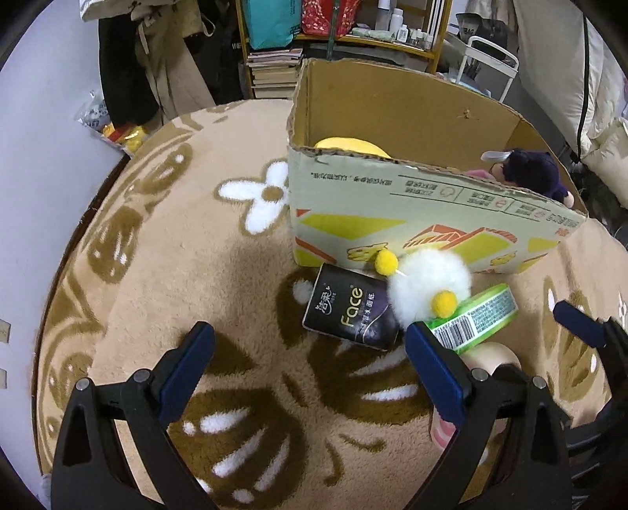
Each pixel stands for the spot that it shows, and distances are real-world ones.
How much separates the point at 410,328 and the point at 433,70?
92.9 cm

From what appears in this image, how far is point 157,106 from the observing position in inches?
24.93

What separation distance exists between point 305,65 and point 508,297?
223mm

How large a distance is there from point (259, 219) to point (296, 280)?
67 millimetres

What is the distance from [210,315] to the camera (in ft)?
0.556

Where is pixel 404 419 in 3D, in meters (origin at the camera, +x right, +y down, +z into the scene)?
(0.069, 0.122, 0.140)

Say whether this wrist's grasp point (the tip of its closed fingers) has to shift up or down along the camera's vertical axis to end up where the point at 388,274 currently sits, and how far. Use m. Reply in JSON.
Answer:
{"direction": "up", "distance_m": 0.023}

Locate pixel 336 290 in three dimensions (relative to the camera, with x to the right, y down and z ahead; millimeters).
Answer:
(17, 22, 159)

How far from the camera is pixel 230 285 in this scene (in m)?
0.180

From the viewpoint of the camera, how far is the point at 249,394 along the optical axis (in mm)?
146

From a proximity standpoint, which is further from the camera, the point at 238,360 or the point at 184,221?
the point at 184,221

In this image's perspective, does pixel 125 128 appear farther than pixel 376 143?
Yes

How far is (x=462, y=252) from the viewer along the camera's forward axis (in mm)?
154

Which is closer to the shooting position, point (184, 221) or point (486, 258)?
point (486, 258)

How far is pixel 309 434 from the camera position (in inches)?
5.42

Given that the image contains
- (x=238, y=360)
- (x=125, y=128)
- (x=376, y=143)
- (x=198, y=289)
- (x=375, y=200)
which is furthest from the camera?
(x=125, y=128)

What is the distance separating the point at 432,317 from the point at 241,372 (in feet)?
0.431

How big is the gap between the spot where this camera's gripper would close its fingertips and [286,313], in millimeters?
45

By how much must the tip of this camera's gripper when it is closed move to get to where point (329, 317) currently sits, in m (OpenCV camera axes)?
(0.012, 0.005, 0.023)

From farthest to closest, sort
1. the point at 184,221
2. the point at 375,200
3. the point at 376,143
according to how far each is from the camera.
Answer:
the point at 376,143
the point at 184,221
the point at 375,200

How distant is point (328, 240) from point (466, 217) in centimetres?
8.5

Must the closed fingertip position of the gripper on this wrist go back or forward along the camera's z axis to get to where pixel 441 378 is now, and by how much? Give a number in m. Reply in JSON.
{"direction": "back", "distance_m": 0.059}

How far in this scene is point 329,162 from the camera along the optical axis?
0.093 m

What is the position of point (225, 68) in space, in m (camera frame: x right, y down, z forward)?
(-0.337, -0.744, 0.704)

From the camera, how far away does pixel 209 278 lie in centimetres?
18.3

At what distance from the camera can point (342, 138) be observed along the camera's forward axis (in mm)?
195

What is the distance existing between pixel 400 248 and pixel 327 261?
5.2 centimetres
